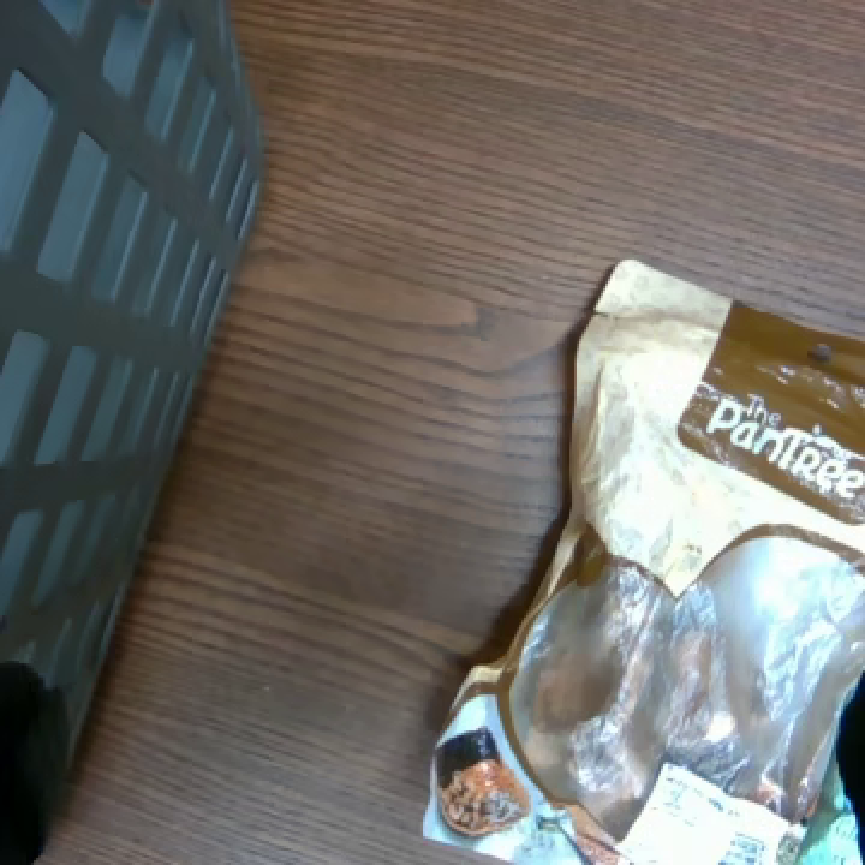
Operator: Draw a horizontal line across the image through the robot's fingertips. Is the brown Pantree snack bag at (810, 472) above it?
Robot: Yes.
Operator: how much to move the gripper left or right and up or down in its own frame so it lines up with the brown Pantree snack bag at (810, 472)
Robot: Move 13.0 centimeters right and 5.4 centimeters down.
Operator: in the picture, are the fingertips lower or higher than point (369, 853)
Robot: In the picture, the fingertips appear higher than point (369, 853).
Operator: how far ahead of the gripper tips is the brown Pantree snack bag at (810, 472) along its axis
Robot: About 15.9 centimeters.
